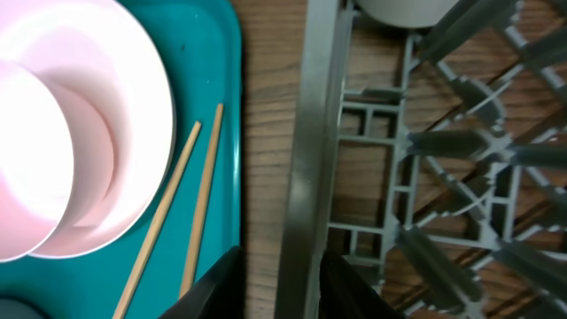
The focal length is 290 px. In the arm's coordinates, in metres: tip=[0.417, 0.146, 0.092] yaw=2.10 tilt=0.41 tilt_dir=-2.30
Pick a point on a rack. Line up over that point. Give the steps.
Rack: at (305, 133)
Where the gripper would land: (280, 263)
Error right in the image ≈ 0.007 m
Error up in the image ≈ 0.042 m
Image right, in the arm's axes = (cos(yaw), sin(yaw)) = (cos(2.10), sin(2.10)) = (-0.505, 0.863)
Image up, in the arm's axes = (-sin(yaw), cos(yaw)) = (-0.863, -0.505)
Move = error right * image right + error up * image up = 0.007 * (-0.505, 0.863) + 0.042 * (-0.863, -0.505) = (-0.040, -0.015) m
Goal = tip + move = (0.417, 0.146) + (-0.040, -0.015) = (0.377, 0.131) m
Distance to move = sqrt((-0.040)^2 + (-0.015)^2) = 0.043 m
Lined up already (within 0.02 m)? 0.043 >= 0.02, so no
